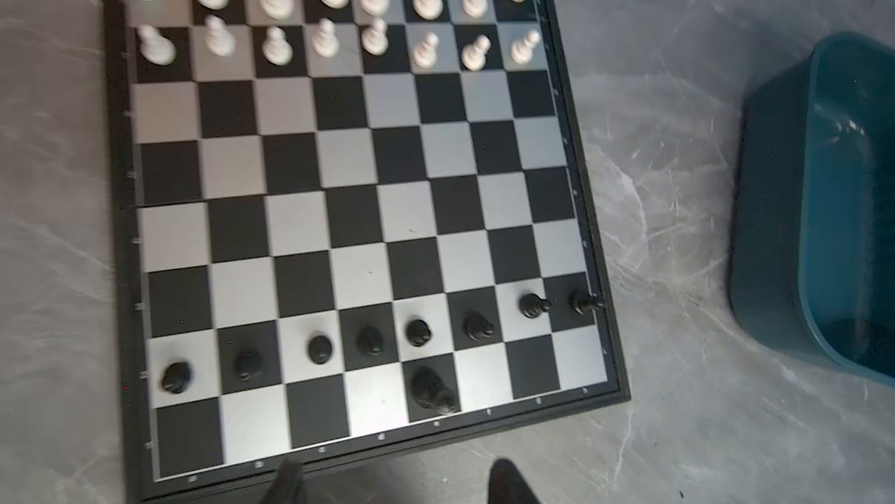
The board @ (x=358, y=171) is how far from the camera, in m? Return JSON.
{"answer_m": 0.295}
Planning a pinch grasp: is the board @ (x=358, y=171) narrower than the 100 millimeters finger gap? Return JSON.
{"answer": false}
